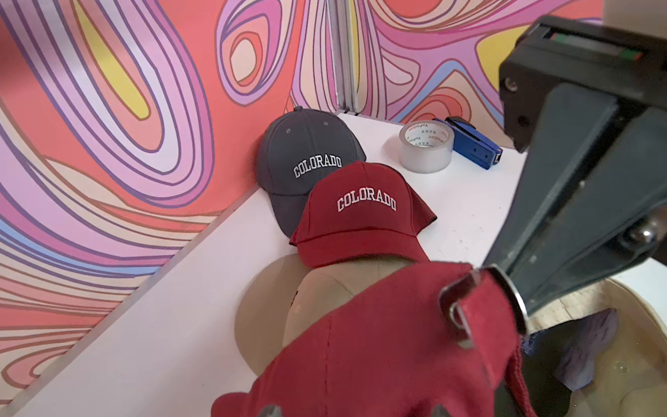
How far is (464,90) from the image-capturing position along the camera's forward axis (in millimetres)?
703

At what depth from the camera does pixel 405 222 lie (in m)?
0.460

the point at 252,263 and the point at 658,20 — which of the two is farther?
the point at 252,263

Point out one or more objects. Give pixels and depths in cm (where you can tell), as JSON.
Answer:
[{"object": "tape roll", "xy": [426, 146], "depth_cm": 63.3}, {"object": "blue stapler", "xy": [474, 142], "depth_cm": 61.4}, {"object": "red cap fabric", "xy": [357, 370]}, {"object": "grey cap", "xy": [305, 158], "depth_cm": 54.9}]

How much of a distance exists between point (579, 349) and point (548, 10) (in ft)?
1.660

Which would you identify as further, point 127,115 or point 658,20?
point 127,115

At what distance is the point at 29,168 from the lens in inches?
15.50

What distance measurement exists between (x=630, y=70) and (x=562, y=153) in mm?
31

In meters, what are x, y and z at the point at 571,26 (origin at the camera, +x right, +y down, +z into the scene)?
(0.088, -0.062, 0.126)

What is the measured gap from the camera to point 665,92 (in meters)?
0.099

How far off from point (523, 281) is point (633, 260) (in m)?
0.054

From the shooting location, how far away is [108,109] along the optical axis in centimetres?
44.7

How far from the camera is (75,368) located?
41.9 centimetres

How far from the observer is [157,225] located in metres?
0.532

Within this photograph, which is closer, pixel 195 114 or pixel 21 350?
pixel 21 350

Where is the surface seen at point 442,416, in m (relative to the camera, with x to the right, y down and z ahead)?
(0.027, 0.049, 0.081)

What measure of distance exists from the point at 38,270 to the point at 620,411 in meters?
0.607

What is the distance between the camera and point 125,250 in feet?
1.638
